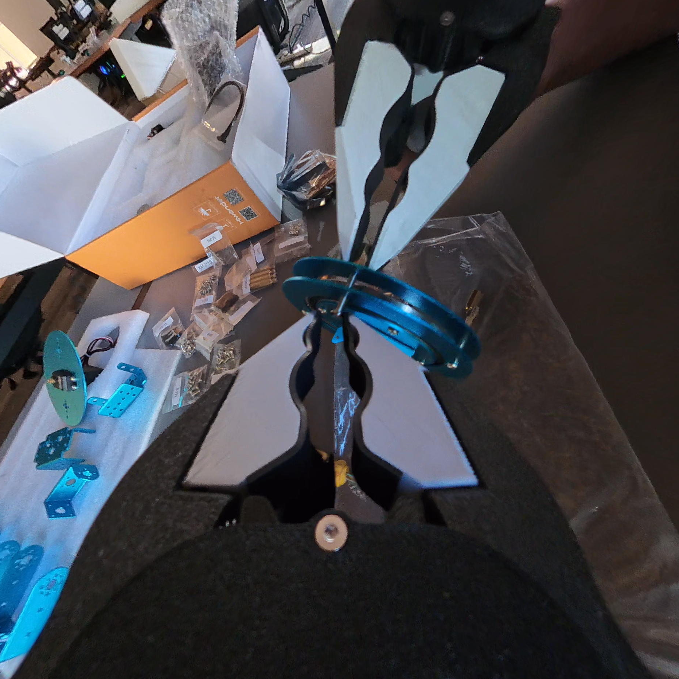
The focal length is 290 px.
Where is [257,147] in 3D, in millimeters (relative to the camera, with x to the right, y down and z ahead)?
(-97, -228, 351)

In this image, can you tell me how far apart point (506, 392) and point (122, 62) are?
10.347ft

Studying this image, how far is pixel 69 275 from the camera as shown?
2622mm

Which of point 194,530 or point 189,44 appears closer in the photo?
point 194,530

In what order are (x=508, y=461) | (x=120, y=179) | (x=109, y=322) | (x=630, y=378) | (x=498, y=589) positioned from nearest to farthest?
(x=498, y=589) < (x=508, y=461) < (x=630, y=378) < (x=109, y=322) < (x=120, y=179)

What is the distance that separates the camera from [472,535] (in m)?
0.055

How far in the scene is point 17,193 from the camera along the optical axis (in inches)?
21.35

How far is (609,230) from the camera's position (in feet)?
0.676

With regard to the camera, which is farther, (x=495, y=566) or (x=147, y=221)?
(x=147, y=221)

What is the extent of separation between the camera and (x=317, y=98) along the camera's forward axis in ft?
1.495

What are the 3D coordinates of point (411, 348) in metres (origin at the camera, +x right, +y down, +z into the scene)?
(0.037, 0.004, 0.149)

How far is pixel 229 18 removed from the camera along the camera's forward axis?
404 millimetres

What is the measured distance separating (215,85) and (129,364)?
1.294 feet

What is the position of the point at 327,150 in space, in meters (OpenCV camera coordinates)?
(-0.016, -0.248, 0.388)

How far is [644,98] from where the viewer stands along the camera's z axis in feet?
0.773

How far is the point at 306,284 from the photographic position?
0.450 ft

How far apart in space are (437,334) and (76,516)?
0.401 m

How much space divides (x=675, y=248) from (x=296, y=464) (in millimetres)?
264

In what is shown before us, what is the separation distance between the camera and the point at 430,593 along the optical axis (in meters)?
0.044

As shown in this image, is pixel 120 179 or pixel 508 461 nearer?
pixel 508 461

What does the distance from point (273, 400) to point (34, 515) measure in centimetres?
44.1

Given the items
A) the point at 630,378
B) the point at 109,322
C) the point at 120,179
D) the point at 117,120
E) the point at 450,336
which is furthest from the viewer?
the point at 117,120

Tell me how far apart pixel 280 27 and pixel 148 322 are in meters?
2.243
